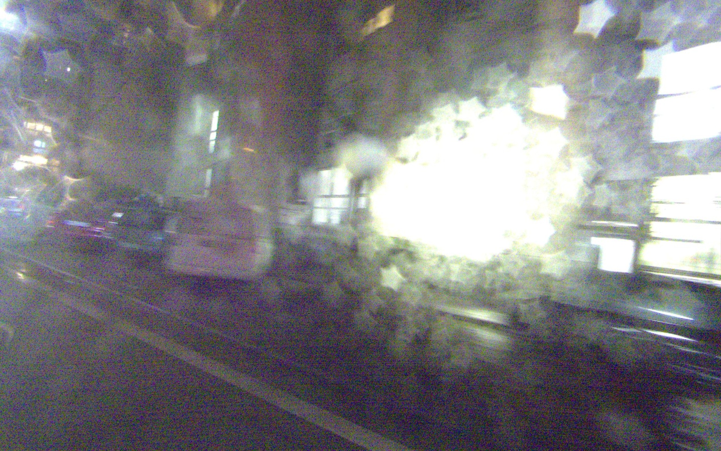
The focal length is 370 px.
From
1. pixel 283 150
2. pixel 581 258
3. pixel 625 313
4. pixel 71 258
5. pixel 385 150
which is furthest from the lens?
pixel 283 150

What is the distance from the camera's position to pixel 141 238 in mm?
8952

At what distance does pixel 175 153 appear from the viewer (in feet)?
89.3

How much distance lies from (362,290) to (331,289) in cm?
92

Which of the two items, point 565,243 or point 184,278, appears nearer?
point 184,278

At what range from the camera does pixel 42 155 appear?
6534 cm

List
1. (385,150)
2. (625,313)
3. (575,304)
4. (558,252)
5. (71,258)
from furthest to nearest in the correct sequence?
1. (558,252)
2. (71,258)
3. (385,150)
4. (575,304)
5. (625,313)

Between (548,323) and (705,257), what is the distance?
9.11 metres

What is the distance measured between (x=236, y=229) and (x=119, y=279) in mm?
2594

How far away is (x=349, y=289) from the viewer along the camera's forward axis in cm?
595

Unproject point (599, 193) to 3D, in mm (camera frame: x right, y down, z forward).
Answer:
(8575, -1458, 13383)

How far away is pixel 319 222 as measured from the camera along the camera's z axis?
63.6ft

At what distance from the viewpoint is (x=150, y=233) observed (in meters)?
9.03

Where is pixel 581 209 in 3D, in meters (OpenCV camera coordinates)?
(7.61, -0.85, 12.83)

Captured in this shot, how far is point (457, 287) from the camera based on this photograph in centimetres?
1065

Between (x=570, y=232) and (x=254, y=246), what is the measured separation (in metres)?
10.5

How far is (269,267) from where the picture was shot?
24.0 feet

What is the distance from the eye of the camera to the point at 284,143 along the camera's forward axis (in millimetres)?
20243

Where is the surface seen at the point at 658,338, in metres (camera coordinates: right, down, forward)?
(2.79, 0.93, 3.49)

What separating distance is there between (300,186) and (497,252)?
12540mm

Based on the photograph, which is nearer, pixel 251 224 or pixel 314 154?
pixel 251 224

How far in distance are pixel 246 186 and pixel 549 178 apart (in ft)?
46.6

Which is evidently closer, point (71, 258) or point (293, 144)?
point (71, 258)
